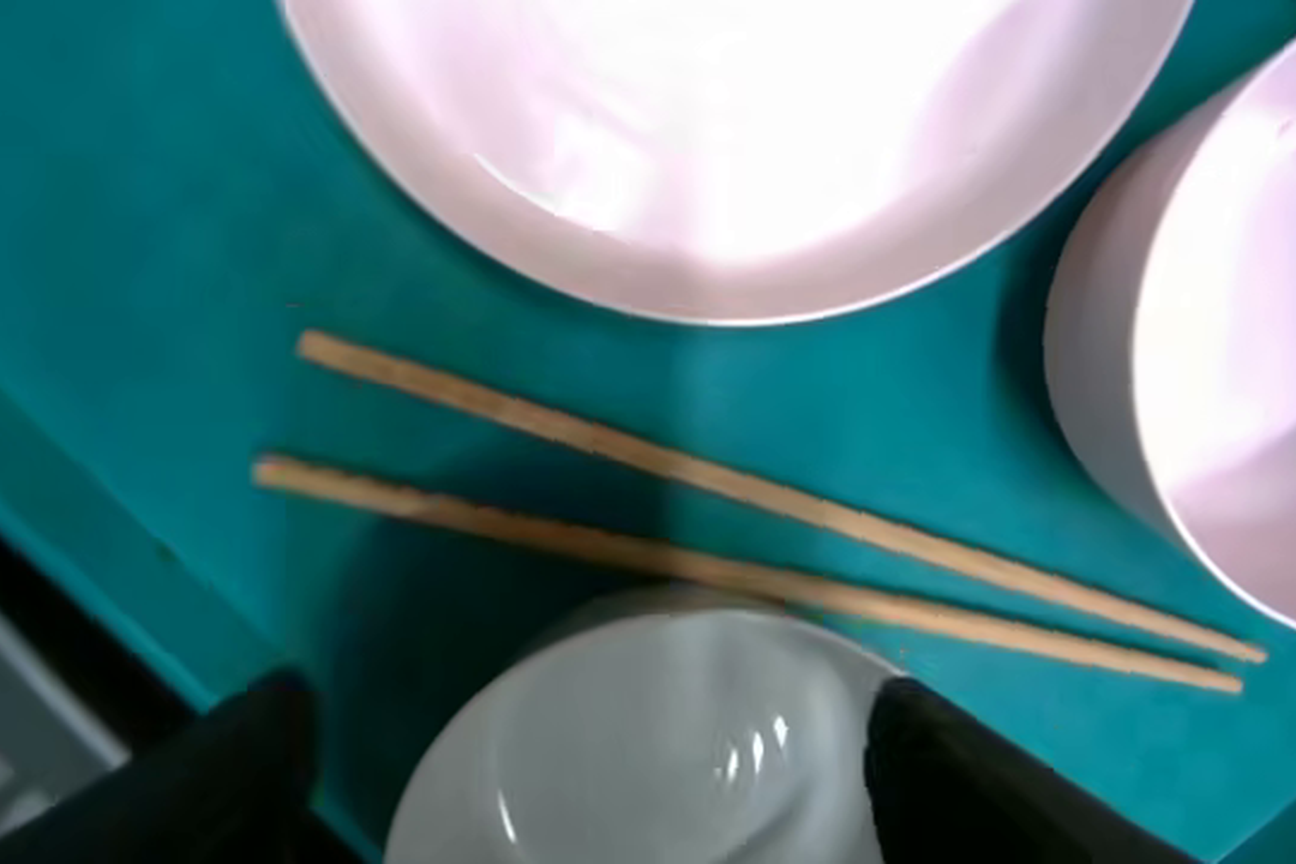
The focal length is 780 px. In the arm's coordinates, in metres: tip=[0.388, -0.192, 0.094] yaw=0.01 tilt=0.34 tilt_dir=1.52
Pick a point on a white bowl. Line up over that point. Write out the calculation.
White bowl: at (1203, 320)
Spot straight below the gripper: (584, 534)
Gap right in the picture ~ 0.144 m
Gap up in the picture ~ 0.051 m
Picture right, in the arm's axes = (cos(yaw), sin(yaw)) = (cos(0.01), sin(0.01)) = (1.000, 0.010)
Picture up, in the arm's axes = (-sin(yaw), cos(yaw)) = (-0.010, 1.000)
Move = gap right * picture right + gap up * picture up = 0.144 * (1.000, 0.010) + 0.051 * (-0.010, 1.000) = (0.143, 0.052) m
Target = tip + move = (0.388, -0.192) + (0.143, 0.052) = (0.531, -0.140) m
Length of the move = sqrt(0.143**2 + 0.052**2) = 0.152 m
Lined up before moving (within 0.02 m)? 0.152 >= 0.02, so no
